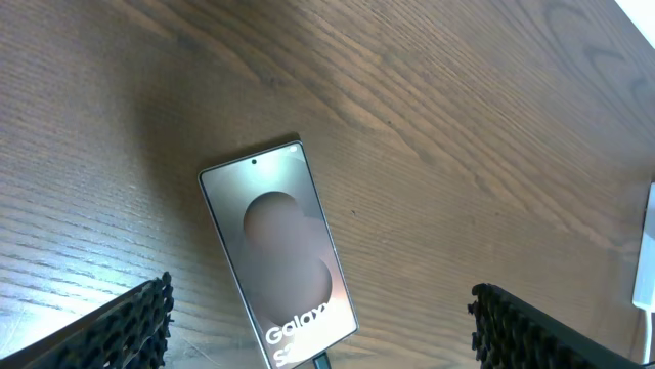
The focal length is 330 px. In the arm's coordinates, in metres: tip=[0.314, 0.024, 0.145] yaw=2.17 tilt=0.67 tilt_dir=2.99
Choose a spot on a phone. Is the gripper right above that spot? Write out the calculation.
Phone: pixel (260, 193)
Spot straight below the gripper: (224, 237)
Gap right in the image ≈ 0.024 m
Gap up in the image ≈ 0.030 m
Image right, in the arm's axes = (cos(yaw), sin(yaw)) = (cos(2.17), sin(2.17)) = (-0.564, 0.826)
Image up, in the arm's axes = (-sin(yaw), cos(yaw)) = (-0.826, -0.564)
Move = gap right × image right + gap up × image up = 0.024 × (-0.564, 0.826) + 0.030 × (-0.826, -0.564) = (-0.038, 0.003) m
Goal = tip + move = (0.314, 0.024) + (-0.038, 0.003) = (0.276, 0.027) m
Distance to move = √((-0.038)² + 0.003²) = 0.038 m
Lined up (within 0.02 m)? 0.038 ≥ 0.02, so no
